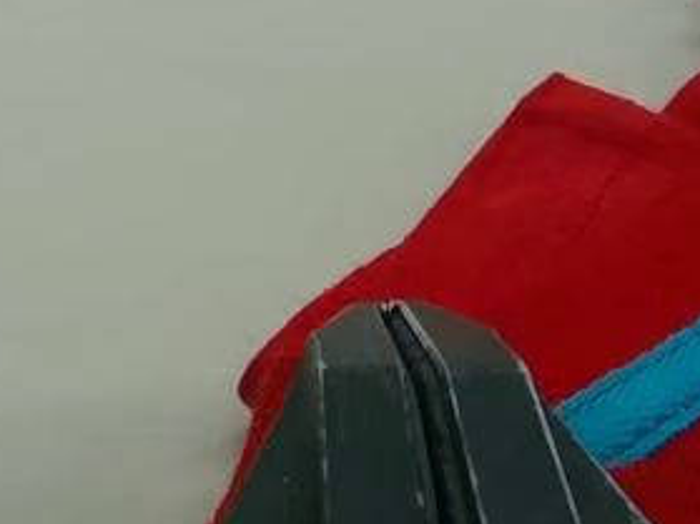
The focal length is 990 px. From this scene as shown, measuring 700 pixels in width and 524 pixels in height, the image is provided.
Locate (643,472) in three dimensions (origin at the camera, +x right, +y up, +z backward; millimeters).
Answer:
(28, -20, -97)

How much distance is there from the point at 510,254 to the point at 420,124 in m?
0.049

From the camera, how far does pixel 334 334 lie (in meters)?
0.086

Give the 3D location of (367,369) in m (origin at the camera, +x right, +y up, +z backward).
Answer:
(0.001, -0.008, -0.077)

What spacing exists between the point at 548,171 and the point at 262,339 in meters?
0.044

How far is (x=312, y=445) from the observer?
0.225 ft

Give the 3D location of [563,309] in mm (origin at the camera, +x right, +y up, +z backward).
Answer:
(24, -5, -113)

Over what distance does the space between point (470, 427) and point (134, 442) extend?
5.7cm

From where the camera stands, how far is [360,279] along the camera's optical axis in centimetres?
12.2

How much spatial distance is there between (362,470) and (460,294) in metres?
0.054

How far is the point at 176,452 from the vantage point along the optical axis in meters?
0.113

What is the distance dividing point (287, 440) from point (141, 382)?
0.180 feet

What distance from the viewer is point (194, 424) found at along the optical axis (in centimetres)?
11.6

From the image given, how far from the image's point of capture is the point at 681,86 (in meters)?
0.150

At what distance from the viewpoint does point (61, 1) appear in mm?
205

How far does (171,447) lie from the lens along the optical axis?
11.4cm

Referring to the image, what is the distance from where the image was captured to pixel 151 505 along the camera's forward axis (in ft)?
0.351
